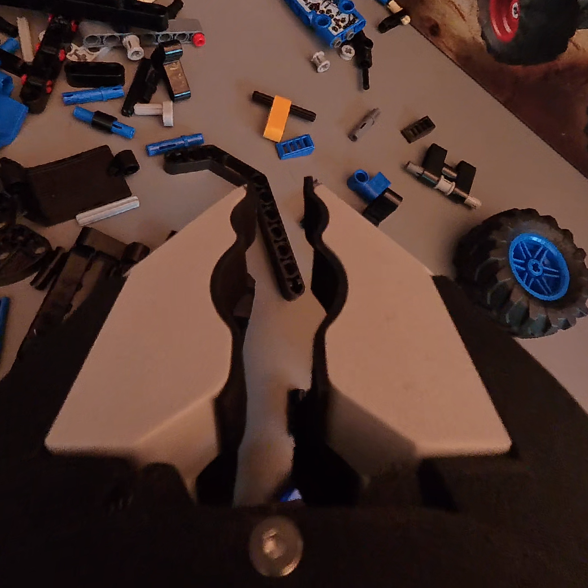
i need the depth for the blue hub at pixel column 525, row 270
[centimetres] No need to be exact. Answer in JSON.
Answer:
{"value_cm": 20}
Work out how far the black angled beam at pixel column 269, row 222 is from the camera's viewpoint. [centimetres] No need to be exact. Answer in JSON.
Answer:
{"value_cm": 18}
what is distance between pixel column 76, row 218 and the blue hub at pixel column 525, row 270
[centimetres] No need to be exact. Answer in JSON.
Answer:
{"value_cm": 18}
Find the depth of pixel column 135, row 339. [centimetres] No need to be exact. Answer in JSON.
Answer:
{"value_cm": 8}
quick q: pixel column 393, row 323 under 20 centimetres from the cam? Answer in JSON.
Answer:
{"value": true}
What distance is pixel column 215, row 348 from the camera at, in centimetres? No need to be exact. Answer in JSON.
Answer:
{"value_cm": 8}
